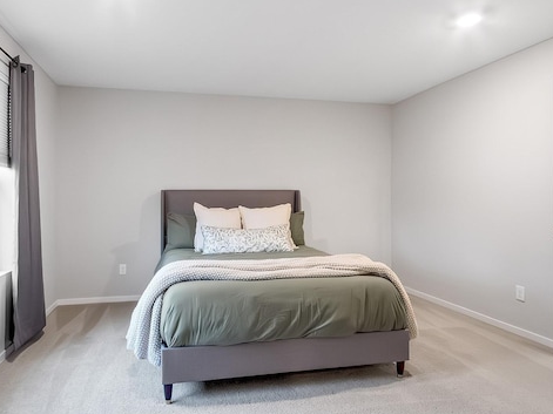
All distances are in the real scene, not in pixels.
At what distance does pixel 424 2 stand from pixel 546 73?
4.46 feet

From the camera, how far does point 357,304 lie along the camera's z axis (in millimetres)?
2091

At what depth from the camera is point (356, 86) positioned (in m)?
3.79

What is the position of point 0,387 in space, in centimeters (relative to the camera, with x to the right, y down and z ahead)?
(-167, 109, 185)

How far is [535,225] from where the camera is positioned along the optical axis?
9.80ft

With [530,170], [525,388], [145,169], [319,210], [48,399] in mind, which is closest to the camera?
[48,399]

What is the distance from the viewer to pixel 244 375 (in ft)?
6.37

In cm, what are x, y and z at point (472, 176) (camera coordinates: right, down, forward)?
(187, -30, 349)

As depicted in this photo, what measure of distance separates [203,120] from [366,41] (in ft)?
6.42

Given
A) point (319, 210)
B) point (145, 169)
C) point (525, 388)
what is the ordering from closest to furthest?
point (525, 388) < point (145, 169) < point (319, 210)

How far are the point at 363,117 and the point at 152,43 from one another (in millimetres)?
2858

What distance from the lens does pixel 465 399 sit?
80.8 inches

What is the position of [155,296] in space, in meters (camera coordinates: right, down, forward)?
(-0.72, 0.52, 1.89)

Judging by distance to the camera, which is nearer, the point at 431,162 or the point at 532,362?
the point at 532,362

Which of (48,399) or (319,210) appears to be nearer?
(48,399)

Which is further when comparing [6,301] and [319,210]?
[319,210]

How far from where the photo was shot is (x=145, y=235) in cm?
367

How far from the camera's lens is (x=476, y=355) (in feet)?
8.63

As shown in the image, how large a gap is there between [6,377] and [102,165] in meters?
2.21

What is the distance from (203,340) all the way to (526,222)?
281 centimetres

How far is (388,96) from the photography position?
4.22 m

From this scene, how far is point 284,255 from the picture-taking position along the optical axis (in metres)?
3.01

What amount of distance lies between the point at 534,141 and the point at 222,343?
2931 millimetres
